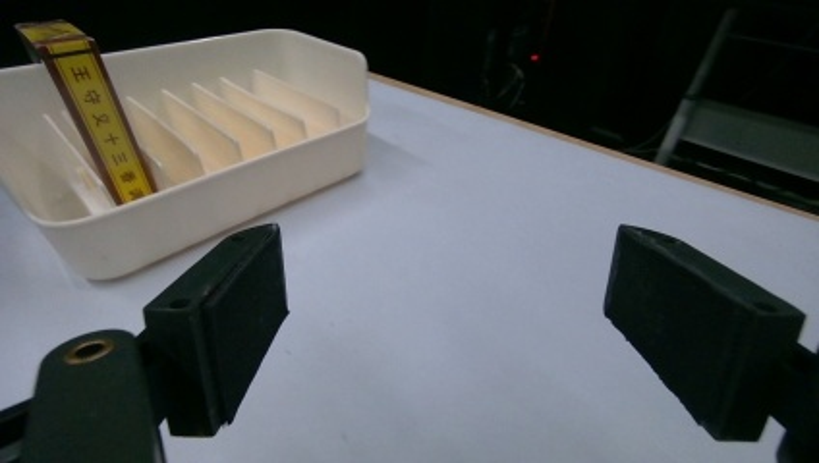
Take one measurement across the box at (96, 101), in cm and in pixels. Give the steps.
True size ≈ 2.3 cm
Edges: (72, 115), (114, 92)
Apparent size = sqrt((114 - 72)^2 + (115 - 92)^2) = 48 px
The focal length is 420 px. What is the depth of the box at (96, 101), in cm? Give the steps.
Depth = focal length * true size / apparent size = 420 * 2.3 / 48 = 20.1 cm
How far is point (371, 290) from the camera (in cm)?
25.2
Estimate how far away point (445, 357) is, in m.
0.217
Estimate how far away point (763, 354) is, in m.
0.065
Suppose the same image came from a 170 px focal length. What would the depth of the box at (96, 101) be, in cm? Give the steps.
Depth = focal length * true size / apparent size = 170 * 2.3 / 48 = 8.1 cm
